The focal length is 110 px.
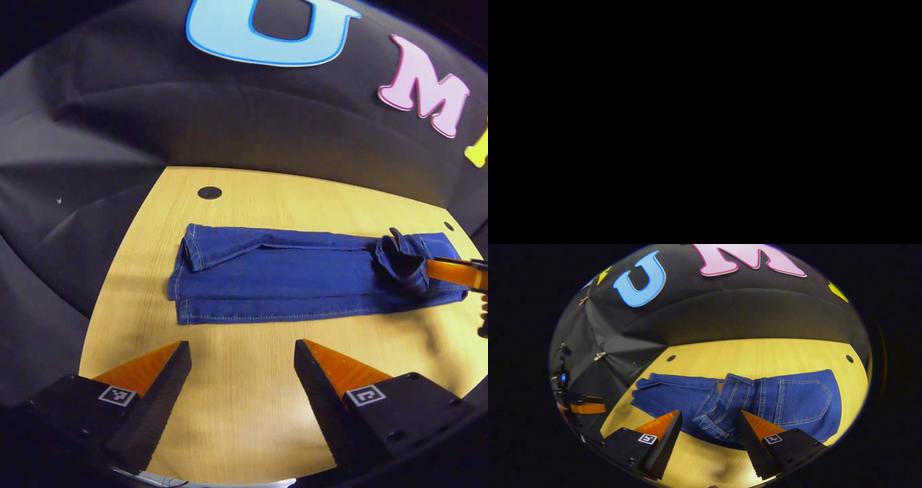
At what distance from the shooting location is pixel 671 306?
1.149ft

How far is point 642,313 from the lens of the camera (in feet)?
1.302

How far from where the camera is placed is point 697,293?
281 mm

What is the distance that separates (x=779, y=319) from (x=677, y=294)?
1.246 feet

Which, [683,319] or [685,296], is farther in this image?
[683,319]

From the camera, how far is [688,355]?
478mm

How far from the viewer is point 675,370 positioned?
0.423 metres

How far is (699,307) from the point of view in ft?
1.104

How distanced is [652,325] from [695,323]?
0.241 meters

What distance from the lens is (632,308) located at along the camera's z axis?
37.5 centimetres

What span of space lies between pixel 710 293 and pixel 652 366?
1.548 ft

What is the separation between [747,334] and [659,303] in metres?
0.393

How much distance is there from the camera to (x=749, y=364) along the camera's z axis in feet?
1.014

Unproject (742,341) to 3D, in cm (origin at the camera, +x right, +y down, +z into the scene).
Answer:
(15.2, -13.0, 41.9)

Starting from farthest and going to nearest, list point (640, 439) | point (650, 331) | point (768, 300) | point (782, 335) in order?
1. point (650, 331)
2. point (782, 335)
3. point (768, 300)
4. point (640, 439)

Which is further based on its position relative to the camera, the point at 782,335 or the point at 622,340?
the point at 622,340

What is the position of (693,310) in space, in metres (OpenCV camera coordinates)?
(-0.048, -0.249, 0.357)

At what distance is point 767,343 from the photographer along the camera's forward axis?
353mm

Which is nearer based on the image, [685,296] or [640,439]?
[640,439]

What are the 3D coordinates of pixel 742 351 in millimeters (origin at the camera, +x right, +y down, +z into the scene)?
(129, -69, 369)

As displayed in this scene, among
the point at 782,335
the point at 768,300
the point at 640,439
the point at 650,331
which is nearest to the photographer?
the point at 640,439

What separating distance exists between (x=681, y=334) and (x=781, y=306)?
1.496 ft

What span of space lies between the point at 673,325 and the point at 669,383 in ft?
0.997
